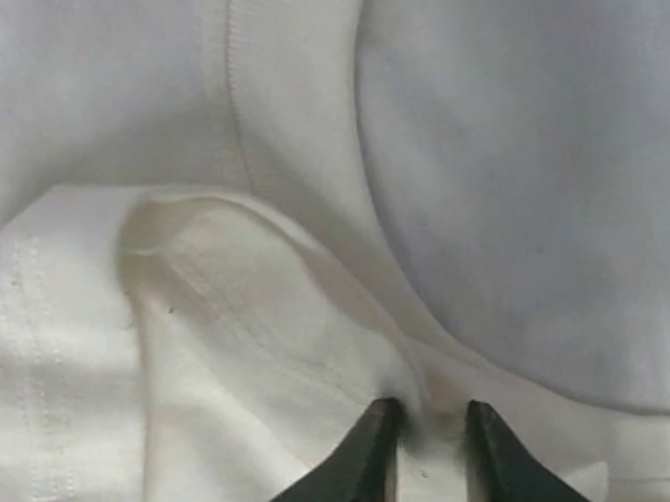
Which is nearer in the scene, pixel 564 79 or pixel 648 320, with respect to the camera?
pixel 564 79

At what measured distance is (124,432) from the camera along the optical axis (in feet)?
0.497

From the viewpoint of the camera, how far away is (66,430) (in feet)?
0.485

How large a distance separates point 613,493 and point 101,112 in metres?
0.144

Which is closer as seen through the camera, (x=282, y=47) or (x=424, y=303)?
(x=282, y=47)

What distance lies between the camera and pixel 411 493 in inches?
6.13

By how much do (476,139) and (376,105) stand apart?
0.019 m

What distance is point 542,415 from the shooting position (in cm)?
16.1

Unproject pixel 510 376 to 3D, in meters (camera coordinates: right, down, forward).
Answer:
(0.039, 0.028, 0.158)

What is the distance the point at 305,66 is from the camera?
0.424 feet

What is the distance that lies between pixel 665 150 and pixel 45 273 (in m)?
0.111

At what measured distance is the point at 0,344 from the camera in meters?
0.136

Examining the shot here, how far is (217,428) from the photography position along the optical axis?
161 mm

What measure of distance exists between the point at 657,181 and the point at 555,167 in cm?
2.0

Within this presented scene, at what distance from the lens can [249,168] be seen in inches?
5.48

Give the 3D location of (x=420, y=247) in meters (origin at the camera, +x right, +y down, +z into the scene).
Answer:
(0.017, -0.001, 0.145)

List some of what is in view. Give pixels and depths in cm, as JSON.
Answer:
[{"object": "large cream cloth t-shirt", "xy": [544, 185], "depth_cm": 13.6}]
